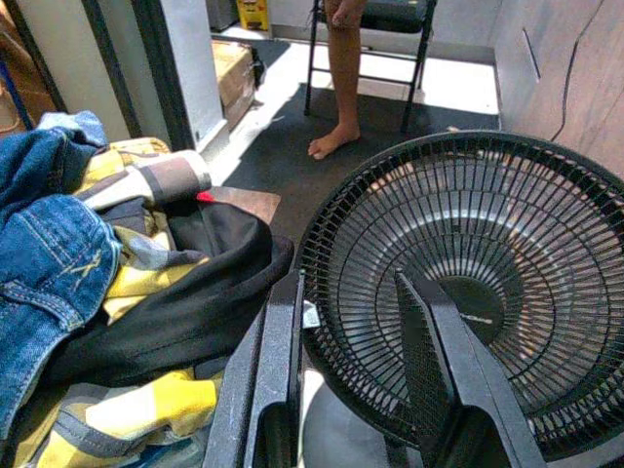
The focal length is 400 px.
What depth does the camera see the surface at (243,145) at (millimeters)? 1242
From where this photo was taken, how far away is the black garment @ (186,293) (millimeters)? 238
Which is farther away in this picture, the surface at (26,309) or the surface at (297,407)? surface at (26,309)
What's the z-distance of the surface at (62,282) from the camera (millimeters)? 226
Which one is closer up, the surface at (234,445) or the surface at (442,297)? surface at (234,445)
